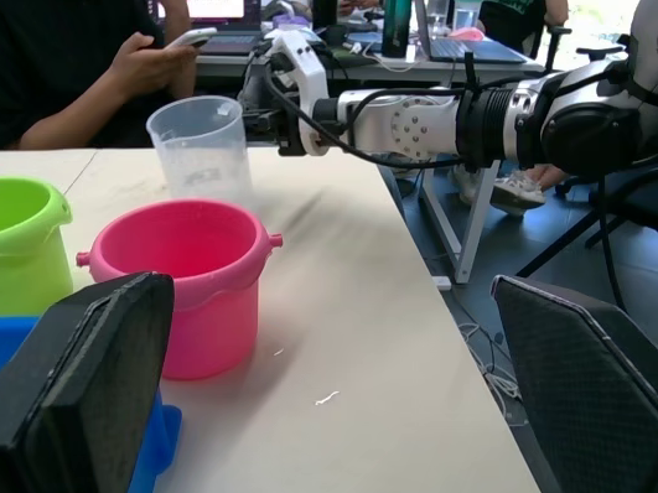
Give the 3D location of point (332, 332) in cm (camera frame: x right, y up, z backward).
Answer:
(0.2, -6.2, -34.9)

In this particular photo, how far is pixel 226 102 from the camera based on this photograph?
434 millimetres

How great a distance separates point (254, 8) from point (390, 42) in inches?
15.65

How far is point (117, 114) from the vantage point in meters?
0.887

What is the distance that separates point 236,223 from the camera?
0.323 meters

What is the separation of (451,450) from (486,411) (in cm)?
3.9

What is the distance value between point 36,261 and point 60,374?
305 mm

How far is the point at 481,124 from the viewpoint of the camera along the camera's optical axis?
38.4cm

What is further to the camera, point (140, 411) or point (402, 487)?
point (402, 487)

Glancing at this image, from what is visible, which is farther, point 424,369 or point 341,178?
point 341,178

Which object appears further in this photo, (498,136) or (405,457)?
(498,136)

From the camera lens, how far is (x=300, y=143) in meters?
0.471

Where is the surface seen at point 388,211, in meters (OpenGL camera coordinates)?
(0.060, 0.036, -0.496)

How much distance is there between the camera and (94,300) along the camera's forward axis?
7.4 centimetres

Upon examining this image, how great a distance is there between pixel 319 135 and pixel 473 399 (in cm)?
26.9

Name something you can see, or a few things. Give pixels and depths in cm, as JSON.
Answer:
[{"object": "desk", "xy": [423, 65], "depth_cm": 115.7}, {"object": "person", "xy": [35, 52], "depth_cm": 83.7}]

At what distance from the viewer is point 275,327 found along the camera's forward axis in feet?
1.153

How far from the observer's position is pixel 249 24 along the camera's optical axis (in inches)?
51.77
